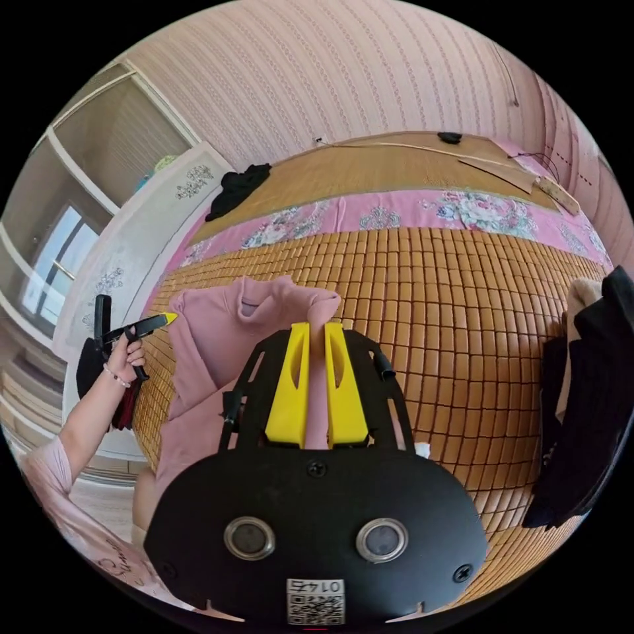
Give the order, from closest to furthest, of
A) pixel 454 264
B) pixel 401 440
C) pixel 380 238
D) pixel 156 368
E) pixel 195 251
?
pixel 401 440
pixel 454 264
pixel 380 238
pixel 156 368
pixel 195 251

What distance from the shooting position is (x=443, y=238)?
1.056 ft

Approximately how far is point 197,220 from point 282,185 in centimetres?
76.3

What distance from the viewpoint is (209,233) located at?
0.89m

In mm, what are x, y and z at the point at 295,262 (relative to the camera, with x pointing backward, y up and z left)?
(-451, 154, 58)

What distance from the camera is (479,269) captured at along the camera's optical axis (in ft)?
0.87

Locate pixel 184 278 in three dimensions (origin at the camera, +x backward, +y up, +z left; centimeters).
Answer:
(-75.2, 22.1, 65.3)

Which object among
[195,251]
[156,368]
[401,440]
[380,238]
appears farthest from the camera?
[195,251]

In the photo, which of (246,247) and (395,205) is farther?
(246,247)

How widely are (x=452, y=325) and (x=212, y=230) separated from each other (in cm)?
116.3

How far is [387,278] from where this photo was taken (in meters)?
0.33

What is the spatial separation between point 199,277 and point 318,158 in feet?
3.00

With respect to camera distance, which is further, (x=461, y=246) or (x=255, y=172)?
(x=255, y=172)

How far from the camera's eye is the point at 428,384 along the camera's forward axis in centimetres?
23.4

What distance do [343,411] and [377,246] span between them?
39.5cm

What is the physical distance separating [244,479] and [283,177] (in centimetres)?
119.5

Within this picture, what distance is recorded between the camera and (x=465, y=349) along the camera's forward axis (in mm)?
229

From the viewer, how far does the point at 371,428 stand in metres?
0.06

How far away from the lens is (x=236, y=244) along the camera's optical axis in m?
0.65

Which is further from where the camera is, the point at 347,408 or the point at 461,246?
the point at 461,246

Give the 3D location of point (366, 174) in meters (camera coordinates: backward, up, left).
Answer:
(-0.549, 0.556, -0.180)

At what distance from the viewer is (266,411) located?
0.07 metres

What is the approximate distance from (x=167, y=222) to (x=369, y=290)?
1.40 m
